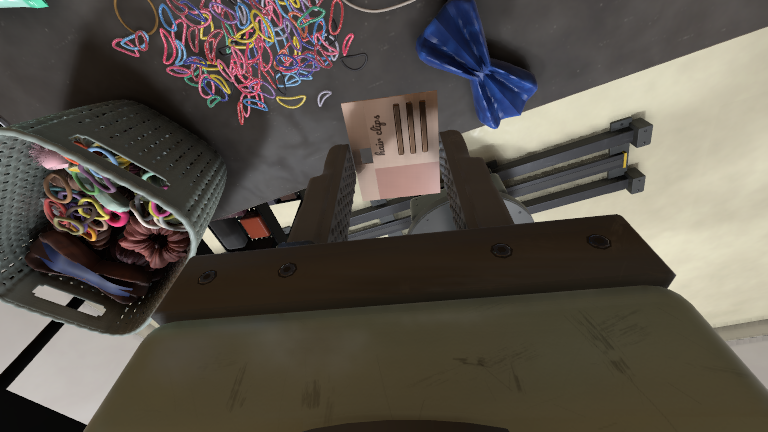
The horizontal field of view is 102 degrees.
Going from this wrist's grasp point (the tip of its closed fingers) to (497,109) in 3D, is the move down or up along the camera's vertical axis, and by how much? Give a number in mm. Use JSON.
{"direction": "up", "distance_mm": 55}

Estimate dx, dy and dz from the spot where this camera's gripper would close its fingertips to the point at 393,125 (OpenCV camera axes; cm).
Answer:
(-0.1, -1.2, -1.1)

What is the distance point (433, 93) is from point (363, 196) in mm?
66

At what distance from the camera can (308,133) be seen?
0.936 ft

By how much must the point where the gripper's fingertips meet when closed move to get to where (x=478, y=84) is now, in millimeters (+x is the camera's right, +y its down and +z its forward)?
(64, -66, 71)

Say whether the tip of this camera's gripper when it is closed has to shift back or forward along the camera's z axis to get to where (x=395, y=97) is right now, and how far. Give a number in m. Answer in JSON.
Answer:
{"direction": "back", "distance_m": 0.019}

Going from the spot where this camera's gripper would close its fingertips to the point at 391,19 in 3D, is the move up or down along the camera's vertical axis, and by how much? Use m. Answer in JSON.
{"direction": "up", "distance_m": 0.113}

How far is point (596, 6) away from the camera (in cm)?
22.2

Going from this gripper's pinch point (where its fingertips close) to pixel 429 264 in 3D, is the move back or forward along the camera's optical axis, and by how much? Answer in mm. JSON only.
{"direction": "back", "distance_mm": 90}

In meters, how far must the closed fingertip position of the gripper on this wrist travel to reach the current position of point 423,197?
0.91

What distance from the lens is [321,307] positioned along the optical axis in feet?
0.22

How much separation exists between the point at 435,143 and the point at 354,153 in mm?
41

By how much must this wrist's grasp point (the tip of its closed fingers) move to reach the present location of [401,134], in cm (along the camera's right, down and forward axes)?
(0.2, -0.8, -1.0)

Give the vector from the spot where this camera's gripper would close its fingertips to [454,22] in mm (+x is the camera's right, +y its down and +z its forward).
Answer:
(42, -101, 53)

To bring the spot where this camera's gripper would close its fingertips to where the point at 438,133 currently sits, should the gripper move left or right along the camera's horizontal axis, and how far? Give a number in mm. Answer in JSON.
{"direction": "right", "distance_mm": 21}

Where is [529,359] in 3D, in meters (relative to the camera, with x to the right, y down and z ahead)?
(0.024, 0.023, 0.051)

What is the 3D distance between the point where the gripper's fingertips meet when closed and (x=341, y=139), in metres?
0.14

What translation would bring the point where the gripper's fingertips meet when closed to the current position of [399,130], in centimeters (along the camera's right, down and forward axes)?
(0.1, -1.0, -1.1)

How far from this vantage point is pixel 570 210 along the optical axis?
1218 millimetres

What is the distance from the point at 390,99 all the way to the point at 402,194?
0.05m
